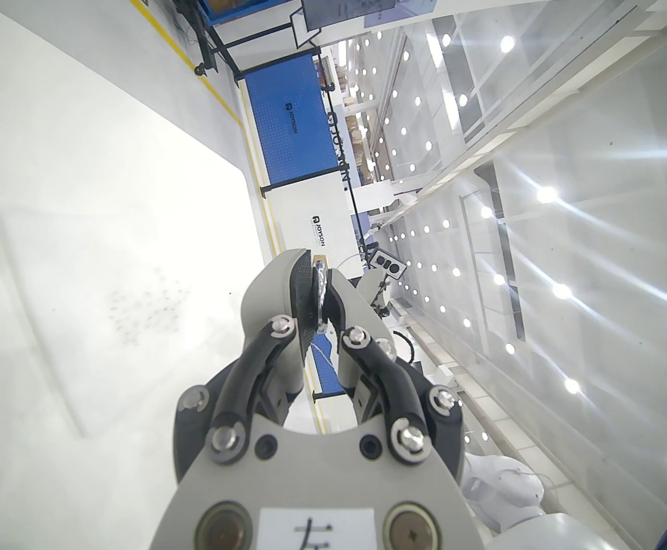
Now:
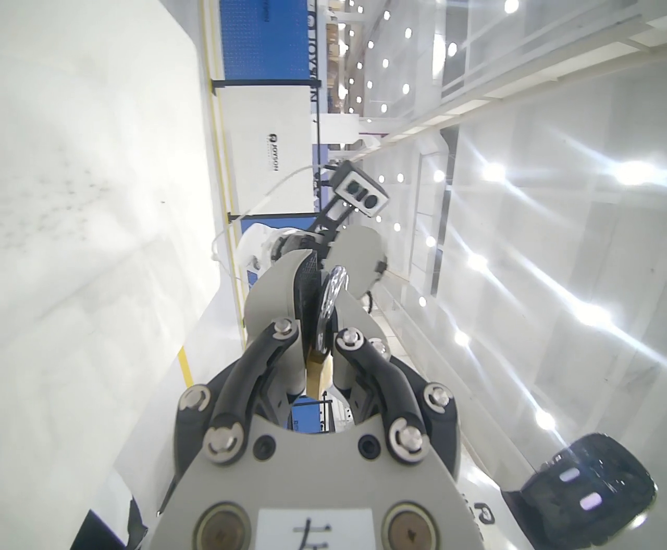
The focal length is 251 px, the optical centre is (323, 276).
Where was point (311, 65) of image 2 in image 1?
[339, 153]
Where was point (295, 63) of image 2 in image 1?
[324, 155]
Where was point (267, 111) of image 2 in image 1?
[308, 199]
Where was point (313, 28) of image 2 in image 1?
[334, 124]
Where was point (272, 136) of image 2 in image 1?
[315, 218]
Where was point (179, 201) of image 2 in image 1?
[241, 290]
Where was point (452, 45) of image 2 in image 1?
[462, 96]
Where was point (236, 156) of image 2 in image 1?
[287, 241]
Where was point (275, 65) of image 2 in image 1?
[308, 162]
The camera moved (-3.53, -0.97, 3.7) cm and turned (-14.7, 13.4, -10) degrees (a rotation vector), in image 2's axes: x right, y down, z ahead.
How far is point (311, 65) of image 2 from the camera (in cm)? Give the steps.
Same point in image 1: (339, 153)
Lens distortion: too large to triangulate
Estimated depth ≈ 265.9 cm
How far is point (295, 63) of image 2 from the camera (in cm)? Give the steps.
Same point in image 1: (324, 155)
Lens distortion: too large to triangulate
Estimated depth ≈ 264.1 cm
